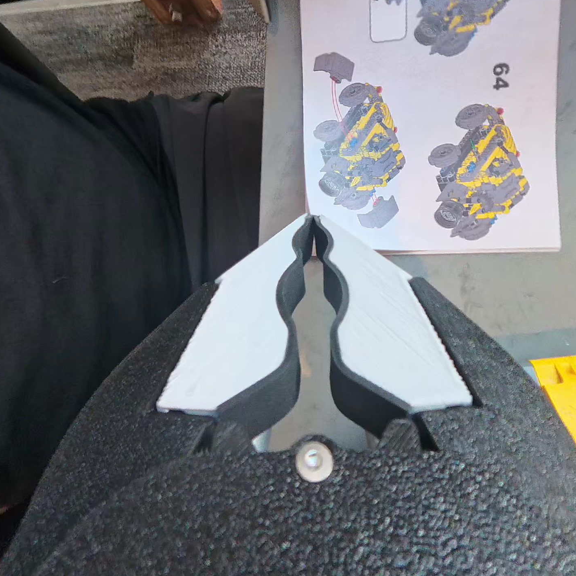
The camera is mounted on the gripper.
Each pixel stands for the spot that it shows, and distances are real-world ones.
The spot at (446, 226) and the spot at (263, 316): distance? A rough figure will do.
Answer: About 5 inches, straight-line.
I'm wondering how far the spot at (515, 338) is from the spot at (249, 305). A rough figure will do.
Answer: Just about 6 inches.
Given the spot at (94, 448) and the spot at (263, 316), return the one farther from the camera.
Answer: Looks like the spot at (263, 316).
